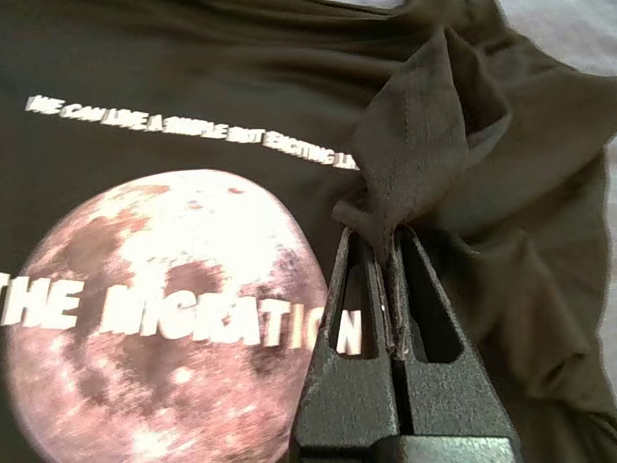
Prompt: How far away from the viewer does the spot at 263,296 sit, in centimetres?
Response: About 18.0 centimetres.

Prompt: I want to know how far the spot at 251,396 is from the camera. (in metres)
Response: 0.167 metres or so.

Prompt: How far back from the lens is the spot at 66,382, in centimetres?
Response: Estimated at 17.1 centimetres.

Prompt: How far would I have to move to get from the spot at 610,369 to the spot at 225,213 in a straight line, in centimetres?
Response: Estimated: 20.5 centimetres.

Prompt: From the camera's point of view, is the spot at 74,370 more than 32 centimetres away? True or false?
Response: false

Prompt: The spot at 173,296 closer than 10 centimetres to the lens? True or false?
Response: false

